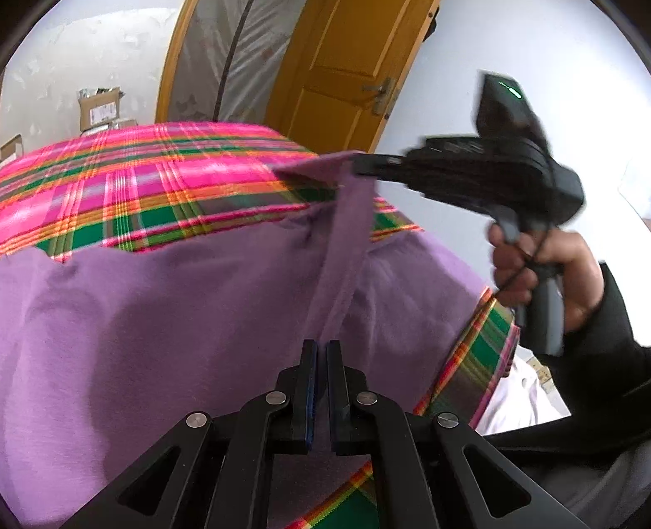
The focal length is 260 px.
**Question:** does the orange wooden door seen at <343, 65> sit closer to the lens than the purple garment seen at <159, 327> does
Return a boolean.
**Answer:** False

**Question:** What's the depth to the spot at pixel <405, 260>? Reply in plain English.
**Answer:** 272 mm from the camera.

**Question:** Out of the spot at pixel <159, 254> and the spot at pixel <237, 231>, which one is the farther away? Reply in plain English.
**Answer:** The spot at pixel <237, 231> sits farther back.

